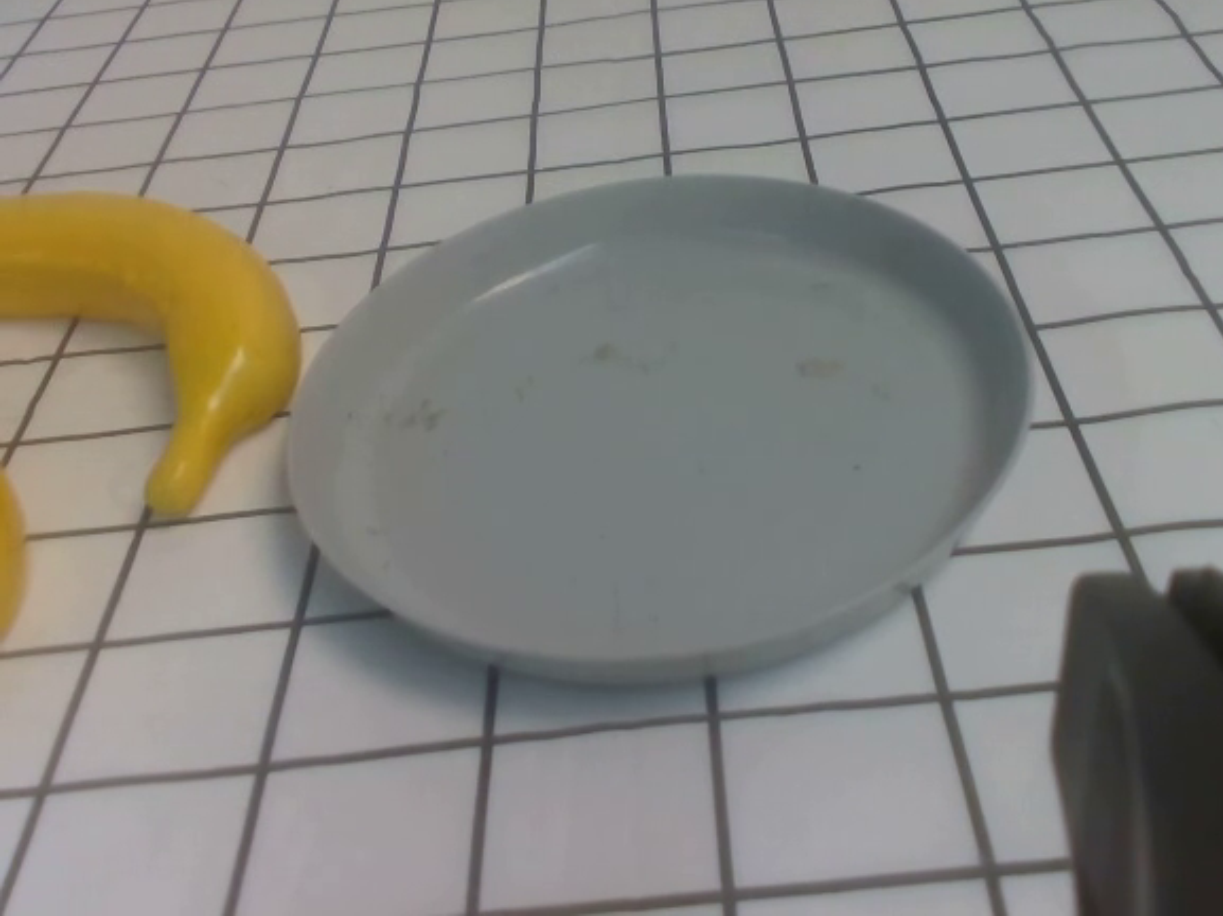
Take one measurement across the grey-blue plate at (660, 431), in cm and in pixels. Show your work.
Real size ≈ 18.4 cm
Edges: (289, 429), (1026, 429)
Size in pixels = 1026 - 289 = 737 px
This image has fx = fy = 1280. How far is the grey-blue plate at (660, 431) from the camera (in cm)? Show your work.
Depth = focal length * real size / size in pixels = 1280 * 18.4 / 737 = 32.0 cm
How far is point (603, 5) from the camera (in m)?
0.546
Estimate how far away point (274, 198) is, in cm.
45.6
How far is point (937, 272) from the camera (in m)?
0.357
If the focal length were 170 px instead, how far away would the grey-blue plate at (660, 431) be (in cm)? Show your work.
Depth = focal length * real size / size in pixels = 170 * 18.4 / 737 = 4.2 cm
